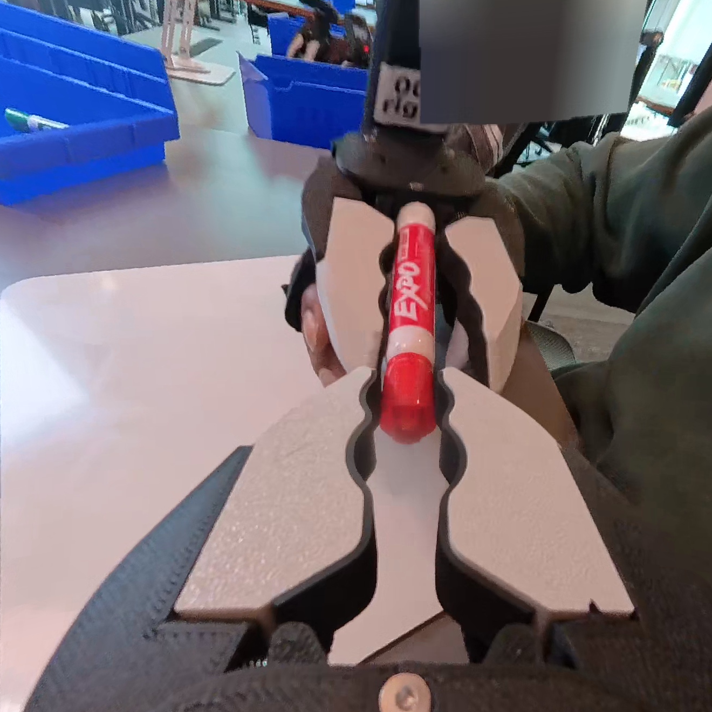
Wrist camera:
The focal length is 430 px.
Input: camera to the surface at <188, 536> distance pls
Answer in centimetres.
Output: Around 7.5 centimetres.
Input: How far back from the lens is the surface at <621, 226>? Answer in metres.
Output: 0.355 metres.
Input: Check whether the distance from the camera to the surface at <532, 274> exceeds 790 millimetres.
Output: No.
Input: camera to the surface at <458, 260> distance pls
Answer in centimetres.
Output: I'd say 18.7 centimetres.
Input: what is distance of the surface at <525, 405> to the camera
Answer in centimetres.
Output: Roughly 29.4 centimetres from the viewpoint.
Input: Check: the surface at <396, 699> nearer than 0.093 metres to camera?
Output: Yes.
